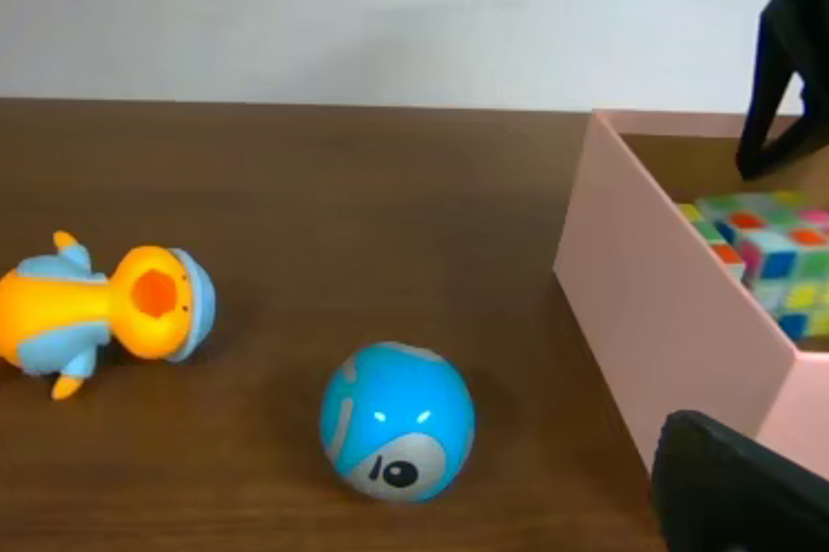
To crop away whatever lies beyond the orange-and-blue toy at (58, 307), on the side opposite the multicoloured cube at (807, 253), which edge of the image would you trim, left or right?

Left.

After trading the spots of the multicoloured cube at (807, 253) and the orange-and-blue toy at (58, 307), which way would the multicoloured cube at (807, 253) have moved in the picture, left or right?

Left.

